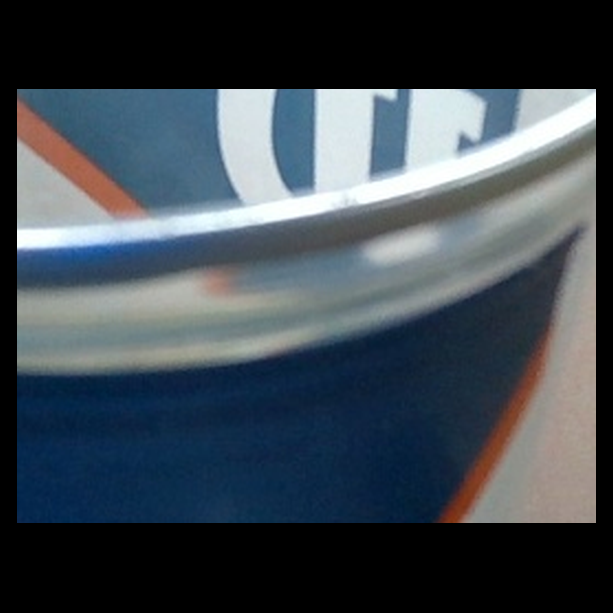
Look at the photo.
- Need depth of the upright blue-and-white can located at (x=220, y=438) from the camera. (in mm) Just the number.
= 66
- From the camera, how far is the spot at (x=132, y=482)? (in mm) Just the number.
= 67
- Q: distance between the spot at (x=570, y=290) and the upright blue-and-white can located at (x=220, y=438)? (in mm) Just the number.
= 37
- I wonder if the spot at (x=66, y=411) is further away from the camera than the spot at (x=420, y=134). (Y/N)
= N.
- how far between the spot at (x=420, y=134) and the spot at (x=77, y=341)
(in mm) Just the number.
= 81
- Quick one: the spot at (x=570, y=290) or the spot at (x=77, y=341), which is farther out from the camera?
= spot at (x=570, y=290)
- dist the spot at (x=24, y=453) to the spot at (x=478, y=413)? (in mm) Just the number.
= 39
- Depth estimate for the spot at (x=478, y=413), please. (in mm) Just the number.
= 78
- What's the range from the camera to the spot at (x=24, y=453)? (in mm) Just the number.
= 65
